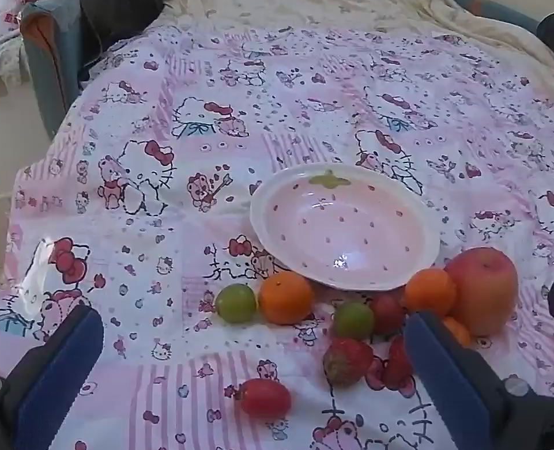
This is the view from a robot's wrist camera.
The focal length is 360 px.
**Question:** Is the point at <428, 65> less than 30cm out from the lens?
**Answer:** no

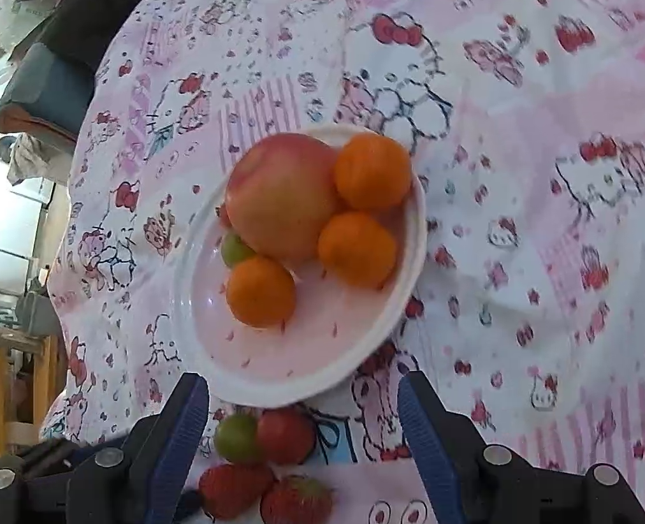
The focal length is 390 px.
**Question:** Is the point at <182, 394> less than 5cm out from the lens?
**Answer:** no

